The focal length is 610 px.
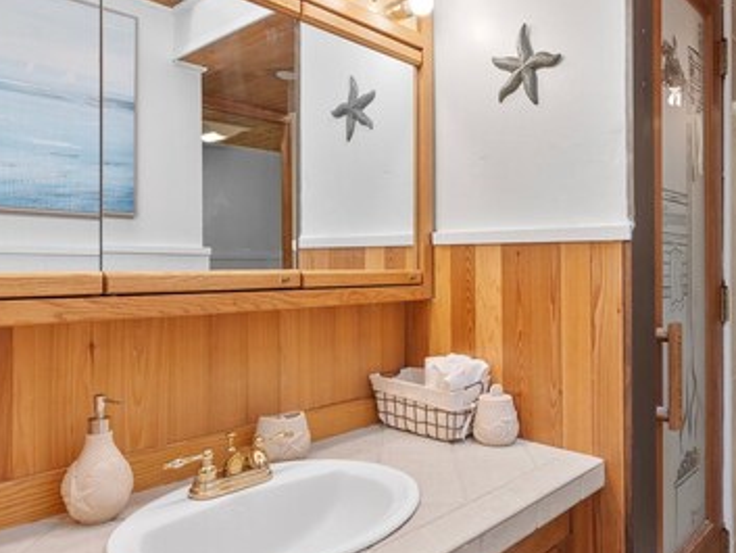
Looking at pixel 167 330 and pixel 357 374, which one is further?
pixel 357 374

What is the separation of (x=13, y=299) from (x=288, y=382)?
623mm

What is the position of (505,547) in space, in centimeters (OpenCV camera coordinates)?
(24, 46, 103)

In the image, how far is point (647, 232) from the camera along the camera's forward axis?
1.31m

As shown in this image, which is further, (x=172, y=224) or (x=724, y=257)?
(x=724, y=257)

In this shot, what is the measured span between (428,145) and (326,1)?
16.9 inches

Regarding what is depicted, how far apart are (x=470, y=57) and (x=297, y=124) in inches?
19.1

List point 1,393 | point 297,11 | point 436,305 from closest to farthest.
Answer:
point 1,393
point 297,11
point 436,305

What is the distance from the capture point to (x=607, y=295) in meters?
1.28

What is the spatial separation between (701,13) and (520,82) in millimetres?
714

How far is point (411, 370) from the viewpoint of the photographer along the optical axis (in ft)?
5.52

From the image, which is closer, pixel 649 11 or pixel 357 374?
pixel 649 11

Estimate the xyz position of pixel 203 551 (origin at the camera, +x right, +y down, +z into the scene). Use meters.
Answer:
(-0.27, 0.47, 1.12)

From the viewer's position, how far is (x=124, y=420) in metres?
1.26

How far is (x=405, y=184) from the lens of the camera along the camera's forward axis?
1.63m

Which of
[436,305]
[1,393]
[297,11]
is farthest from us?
[436,305]

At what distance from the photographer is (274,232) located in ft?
4.52

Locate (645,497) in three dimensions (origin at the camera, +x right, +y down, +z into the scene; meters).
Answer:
(0.62, 0.50, 1.31)

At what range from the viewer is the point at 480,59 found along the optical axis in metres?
1.52

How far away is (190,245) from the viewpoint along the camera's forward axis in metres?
1.25

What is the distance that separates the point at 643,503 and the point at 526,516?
15.9 inches

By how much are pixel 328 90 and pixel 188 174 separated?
0.41m

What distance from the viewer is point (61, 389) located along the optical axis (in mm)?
1186
